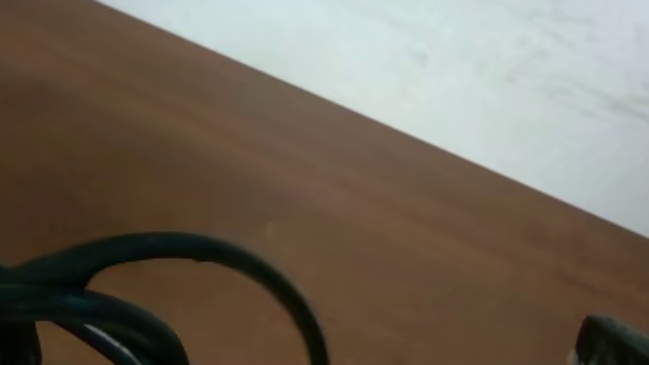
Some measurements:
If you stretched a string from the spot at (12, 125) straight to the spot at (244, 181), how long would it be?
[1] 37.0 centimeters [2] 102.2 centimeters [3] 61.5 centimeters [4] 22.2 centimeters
4
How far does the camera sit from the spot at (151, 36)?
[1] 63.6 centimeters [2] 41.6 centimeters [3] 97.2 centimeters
1
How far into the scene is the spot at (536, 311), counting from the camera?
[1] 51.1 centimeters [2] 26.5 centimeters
1
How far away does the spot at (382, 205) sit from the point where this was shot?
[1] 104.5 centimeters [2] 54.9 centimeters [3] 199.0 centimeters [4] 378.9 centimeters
2
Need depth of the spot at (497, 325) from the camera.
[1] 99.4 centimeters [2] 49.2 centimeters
2
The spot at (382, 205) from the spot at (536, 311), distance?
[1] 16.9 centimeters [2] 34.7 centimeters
1
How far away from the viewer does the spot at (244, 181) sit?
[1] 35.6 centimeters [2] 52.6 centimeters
2
